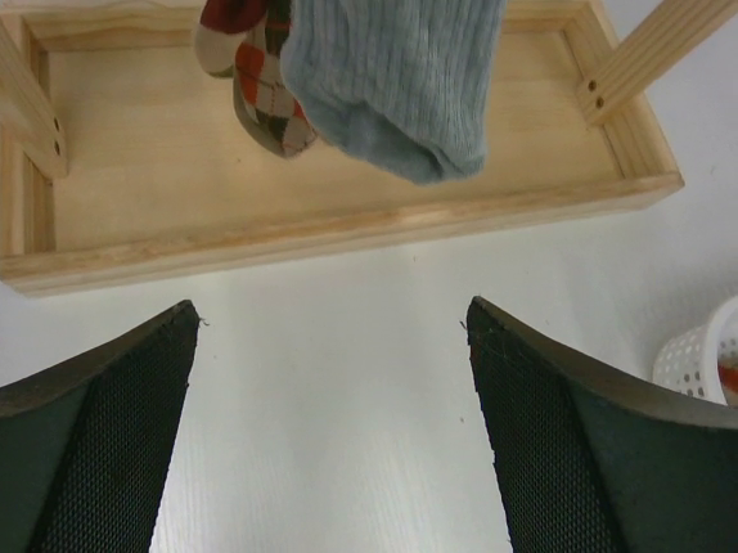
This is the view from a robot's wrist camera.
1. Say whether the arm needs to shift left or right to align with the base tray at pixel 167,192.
Left
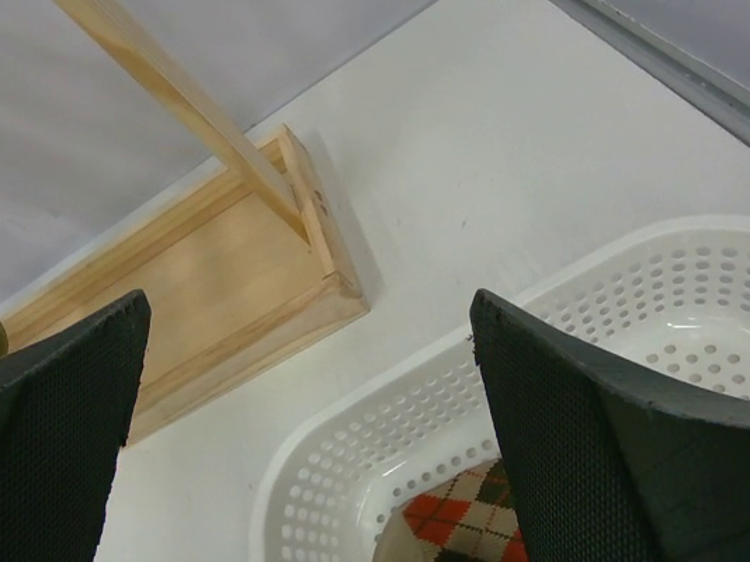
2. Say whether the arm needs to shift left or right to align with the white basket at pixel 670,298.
Right
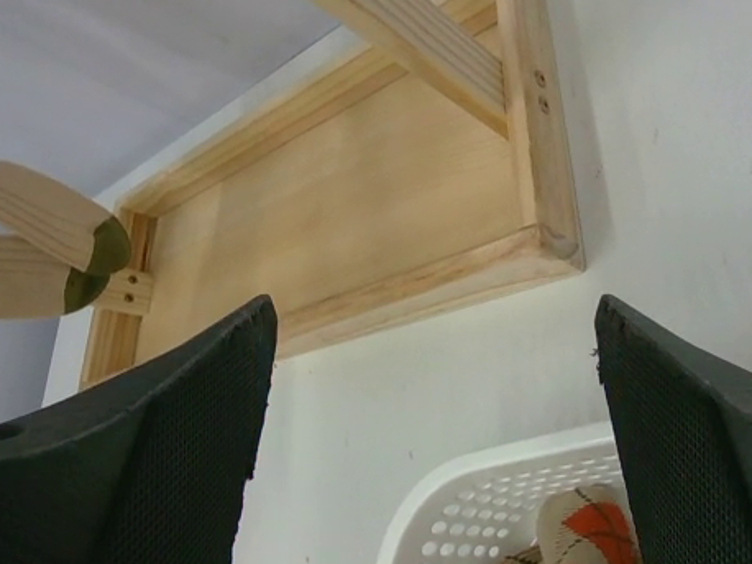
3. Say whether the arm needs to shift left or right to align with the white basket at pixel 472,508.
Right
